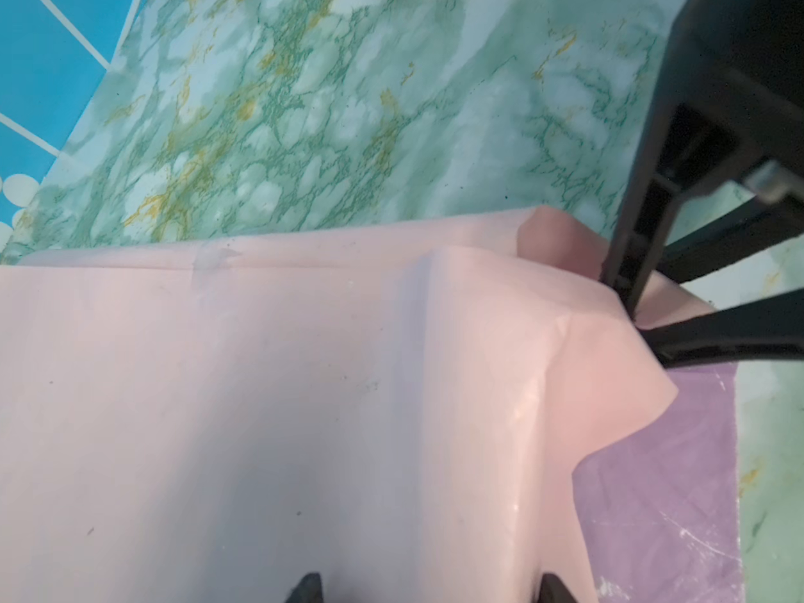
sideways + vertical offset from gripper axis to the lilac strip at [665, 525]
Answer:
The in-plane displacement from the gripper axis to the lilac strip at [665, 525] amounts to 7.8 cm right and 2.3 cm down.
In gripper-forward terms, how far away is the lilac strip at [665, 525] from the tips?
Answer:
The fingertips would come level with the lilac strip at [665, 525] after a forward move of 3.9 cm.
